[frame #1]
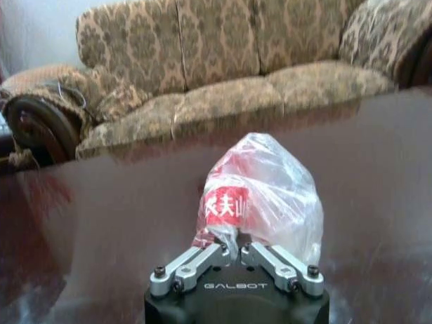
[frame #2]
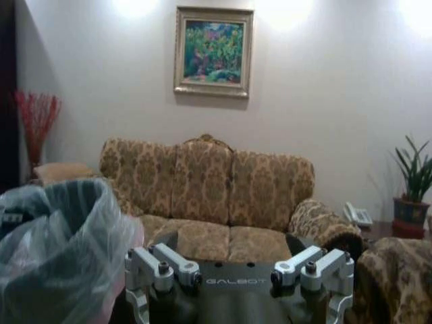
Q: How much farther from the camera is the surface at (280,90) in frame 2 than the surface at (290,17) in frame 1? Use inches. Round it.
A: 29
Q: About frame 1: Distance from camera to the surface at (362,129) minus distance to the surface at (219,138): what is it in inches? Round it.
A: -6
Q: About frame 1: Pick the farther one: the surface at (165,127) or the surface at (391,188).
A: surface at (165,127)
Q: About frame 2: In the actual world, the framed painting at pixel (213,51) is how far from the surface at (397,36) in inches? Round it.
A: 72
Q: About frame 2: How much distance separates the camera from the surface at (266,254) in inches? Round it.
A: 58
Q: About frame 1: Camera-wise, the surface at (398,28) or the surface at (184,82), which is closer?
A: surface at (398,28)
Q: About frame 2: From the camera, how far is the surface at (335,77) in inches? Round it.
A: 87
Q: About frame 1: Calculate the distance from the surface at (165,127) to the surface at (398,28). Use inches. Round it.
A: 47
